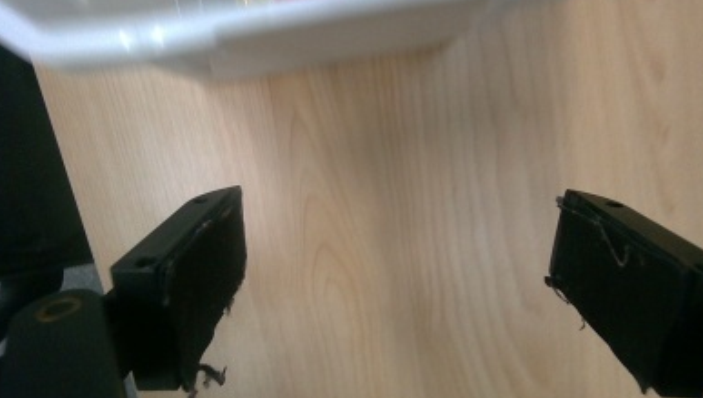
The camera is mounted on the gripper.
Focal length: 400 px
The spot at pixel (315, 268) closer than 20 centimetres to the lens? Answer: Nope
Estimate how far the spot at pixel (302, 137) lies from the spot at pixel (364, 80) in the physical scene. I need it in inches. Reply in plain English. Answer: The vector from the spot at pixel (364, 80) to the spot at pixel (302, 137) has a length of 1.9 inches.
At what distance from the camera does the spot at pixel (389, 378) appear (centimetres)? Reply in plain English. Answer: The depth of the spot at pixel (389, 378) is 25.2 centimetres.
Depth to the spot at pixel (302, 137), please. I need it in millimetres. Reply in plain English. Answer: The depth of the spot at pixel (302, 137) is 223 millimetres.
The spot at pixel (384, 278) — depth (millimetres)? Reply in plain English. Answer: The range from the camera to the spot at pixel (384, 278) is 241 millimetres.
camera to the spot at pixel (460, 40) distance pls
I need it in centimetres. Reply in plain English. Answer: The distance between the lens and the spot at pixel (460, 40) is 22.4 centimetres.
